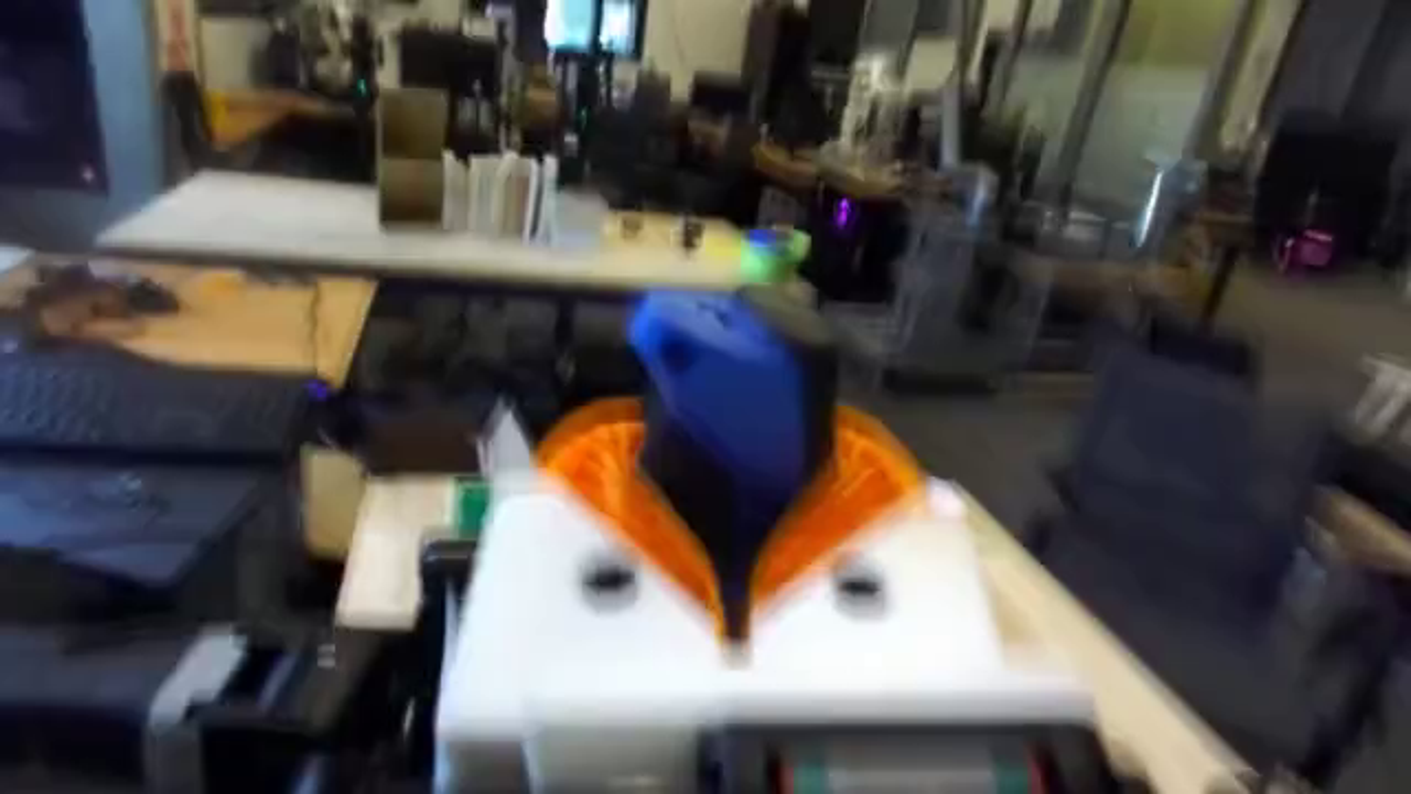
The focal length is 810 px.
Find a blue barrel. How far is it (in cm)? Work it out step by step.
Position in the image: (724, 409)
Opposite edges: (647, 470), (819, 470)
Size in pixels = 819 - 647 = 172 px
True size ~ 3.6 cm
Depth = focal length * true size / size in pixels = 810 * 3.6 / 172 = 17.0 cm
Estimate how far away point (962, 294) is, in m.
3.808
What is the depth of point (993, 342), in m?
3.918
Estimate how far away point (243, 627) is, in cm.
40.3
